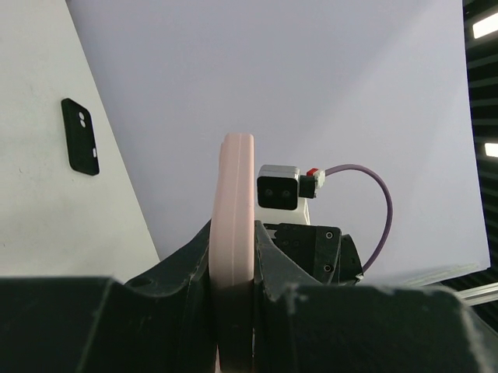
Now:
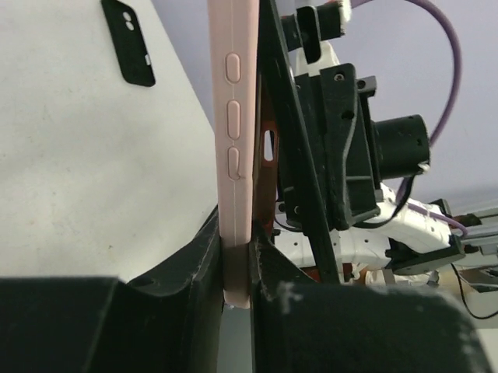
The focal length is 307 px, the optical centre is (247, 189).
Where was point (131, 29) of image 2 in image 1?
[84, 126]
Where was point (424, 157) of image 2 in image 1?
moved
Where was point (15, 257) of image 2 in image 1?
out of view
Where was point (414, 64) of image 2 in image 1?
hidden
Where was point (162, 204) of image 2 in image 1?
hidden
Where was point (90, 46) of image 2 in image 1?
[46, 135]
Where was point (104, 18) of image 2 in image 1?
[62, 114]
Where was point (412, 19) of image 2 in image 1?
[312, 146]
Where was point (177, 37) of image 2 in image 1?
[122, 137]
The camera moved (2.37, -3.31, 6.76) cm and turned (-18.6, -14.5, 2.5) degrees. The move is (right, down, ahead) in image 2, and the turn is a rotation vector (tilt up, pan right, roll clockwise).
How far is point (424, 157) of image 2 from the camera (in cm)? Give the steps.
Match in image 1: it moved, so can't triangulate
Estimated depth ≈ 26.5 cm
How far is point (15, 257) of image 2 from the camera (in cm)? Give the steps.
Match in image 1: out of view, so can't triangulate
Estimated depth ≈ 31.3 cm
